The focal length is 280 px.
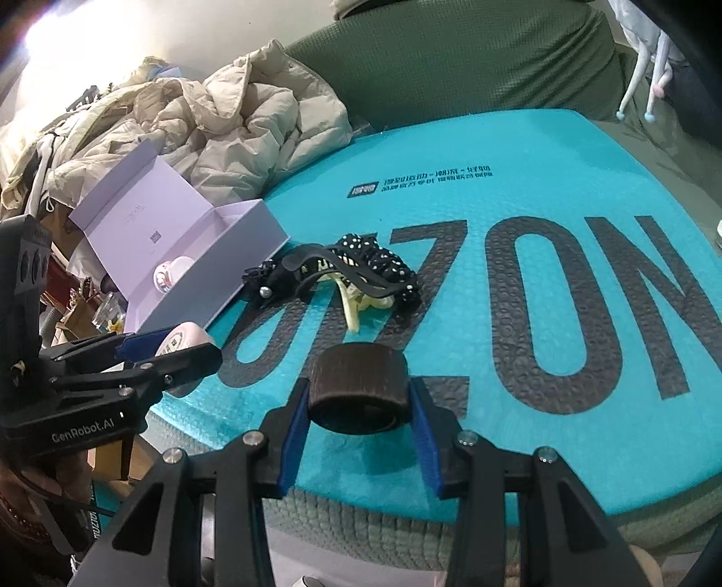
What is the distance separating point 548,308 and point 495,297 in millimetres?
37

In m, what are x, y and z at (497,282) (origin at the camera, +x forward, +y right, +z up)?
(0.173, 0.095, 0.021)

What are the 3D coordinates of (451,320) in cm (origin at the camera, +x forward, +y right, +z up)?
(16.9, 5.8, -0.5)

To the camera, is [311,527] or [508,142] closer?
[311,527]

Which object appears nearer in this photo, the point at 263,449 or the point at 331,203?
the point at 263,449

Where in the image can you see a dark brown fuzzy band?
[360, 384]

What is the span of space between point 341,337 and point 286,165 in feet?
1.564

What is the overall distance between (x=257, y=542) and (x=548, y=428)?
5.07 inches

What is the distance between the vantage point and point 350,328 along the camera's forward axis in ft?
0.614

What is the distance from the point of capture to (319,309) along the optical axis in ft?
0.735

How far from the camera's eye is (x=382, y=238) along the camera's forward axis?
9.99 inches

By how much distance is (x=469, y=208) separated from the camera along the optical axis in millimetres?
236

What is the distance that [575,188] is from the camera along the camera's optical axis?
0.198 meters

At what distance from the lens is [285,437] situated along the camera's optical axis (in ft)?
0.259

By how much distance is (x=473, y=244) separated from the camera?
0.204 m

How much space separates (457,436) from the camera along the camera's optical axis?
0.075 meters

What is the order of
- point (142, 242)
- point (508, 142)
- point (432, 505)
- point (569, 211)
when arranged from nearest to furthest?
point (432, 505)
point (569, 211)
point (508, 142)
point (142, 242)

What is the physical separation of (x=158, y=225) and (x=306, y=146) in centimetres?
33.9
